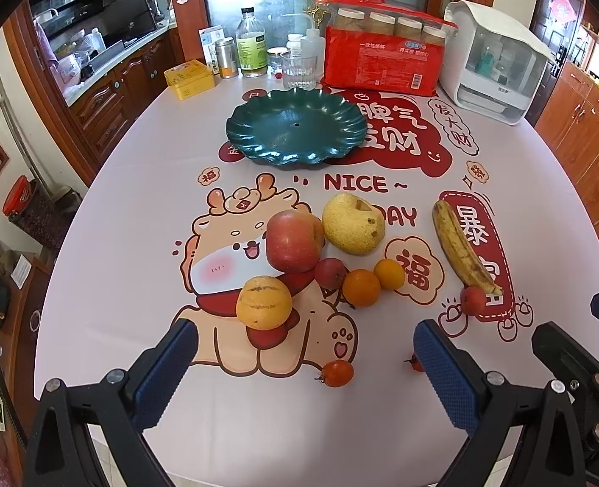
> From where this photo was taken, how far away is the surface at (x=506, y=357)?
Estimated at 226 mm.
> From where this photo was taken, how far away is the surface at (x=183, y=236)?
Estimated at 321 mm.
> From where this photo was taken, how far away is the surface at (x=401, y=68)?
Estimated at 455 mm.
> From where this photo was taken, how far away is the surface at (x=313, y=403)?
Estimated at 221 mm.
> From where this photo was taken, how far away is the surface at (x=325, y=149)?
Estimated at 391 mm.
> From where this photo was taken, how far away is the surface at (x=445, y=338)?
Estimated at 86 mm.
